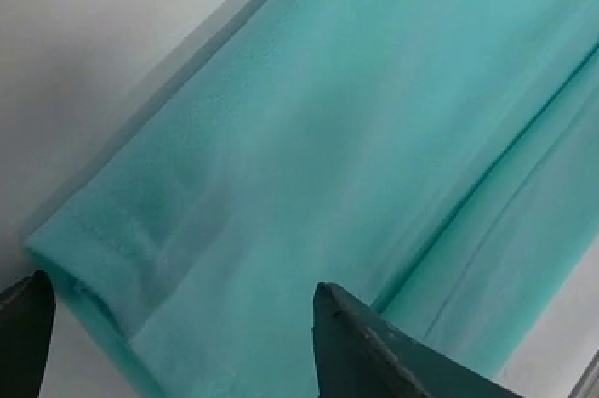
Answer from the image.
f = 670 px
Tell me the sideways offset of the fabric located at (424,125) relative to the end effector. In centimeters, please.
right by 7.9

